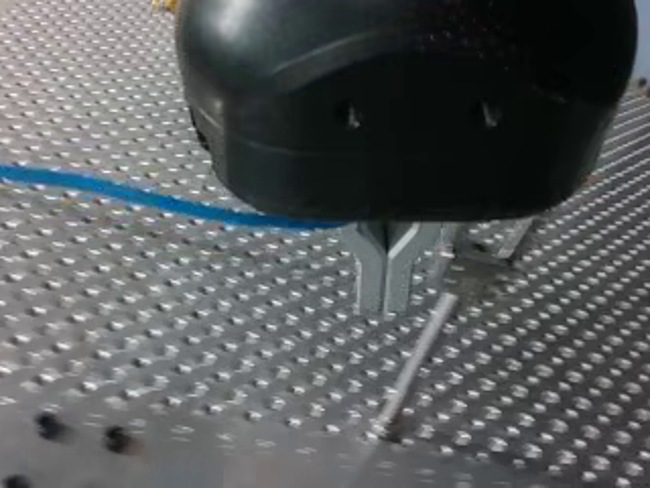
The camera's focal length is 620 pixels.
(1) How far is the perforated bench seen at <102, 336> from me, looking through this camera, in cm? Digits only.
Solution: 32.1
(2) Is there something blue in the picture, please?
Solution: Yes, there is.
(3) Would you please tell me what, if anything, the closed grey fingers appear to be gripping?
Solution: Nothing that can be seen.
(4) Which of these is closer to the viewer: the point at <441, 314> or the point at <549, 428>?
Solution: point at <441, 314>
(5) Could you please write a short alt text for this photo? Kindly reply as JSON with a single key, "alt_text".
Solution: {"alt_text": "A black rounded device with grey metal fingers above a silver surface covered in rows of small dots, with a blue cable to the left and a thin pale rod nearby."}
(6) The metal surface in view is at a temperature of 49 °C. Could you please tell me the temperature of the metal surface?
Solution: 49 °C
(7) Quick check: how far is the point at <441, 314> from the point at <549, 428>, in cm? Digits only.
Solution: 13.1
